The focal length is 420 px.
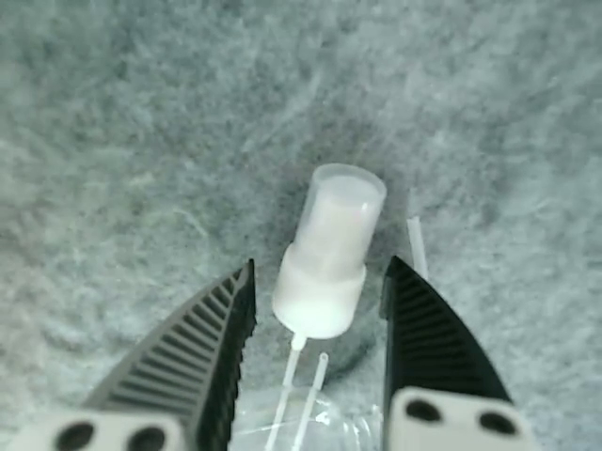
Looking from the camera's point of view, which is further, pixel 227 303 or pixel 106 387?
pixel 227 303

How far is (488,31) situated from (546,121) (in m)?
0.03

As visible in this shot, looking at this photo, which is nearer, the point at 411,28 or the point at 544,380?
the point at 411,28

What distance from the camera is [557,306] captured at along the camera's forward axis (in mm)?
143

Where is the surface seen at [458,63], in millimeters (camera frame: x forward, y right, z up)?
(106, 39, 41)

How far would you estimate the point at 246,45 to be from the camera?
105 millimetres

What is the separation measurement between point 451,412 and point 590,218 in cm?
8.8

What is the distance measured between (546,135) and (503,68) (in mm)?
23

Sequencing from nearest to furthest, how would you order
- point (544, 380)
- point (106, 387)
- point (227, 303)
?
point (106, 387), point (227, 303), point (544, 380)

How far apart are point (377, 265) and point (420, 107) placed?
0.164 feet

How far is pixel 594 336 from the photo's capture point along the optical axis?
150 millimetres

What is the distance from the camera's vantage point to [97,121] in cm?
11.4

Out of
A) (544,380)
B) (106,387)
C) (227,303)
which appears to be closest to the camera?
(106,387)

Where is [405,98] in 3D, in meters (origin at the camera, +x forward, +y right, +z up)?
(0.110, 0.027, 0.034)

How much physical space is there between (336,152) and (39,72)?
0.08 meters

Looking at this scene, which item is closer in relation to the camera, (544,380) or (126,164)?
(126,164)

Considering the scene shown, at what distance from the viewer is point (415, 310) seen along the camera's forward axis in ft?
0.35

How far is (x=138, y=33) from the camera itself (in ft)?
0.34

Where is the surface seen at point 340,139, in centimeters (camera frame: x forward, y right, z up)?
(11.6, 1.1, 2.4)

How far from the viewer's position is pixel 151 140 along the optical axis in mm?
116

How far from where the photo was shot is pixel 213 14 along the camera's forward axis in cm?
10.2

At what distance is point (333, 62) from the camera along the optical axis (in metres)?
0.11

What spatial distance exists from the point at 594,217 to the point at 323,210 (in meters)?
0.08
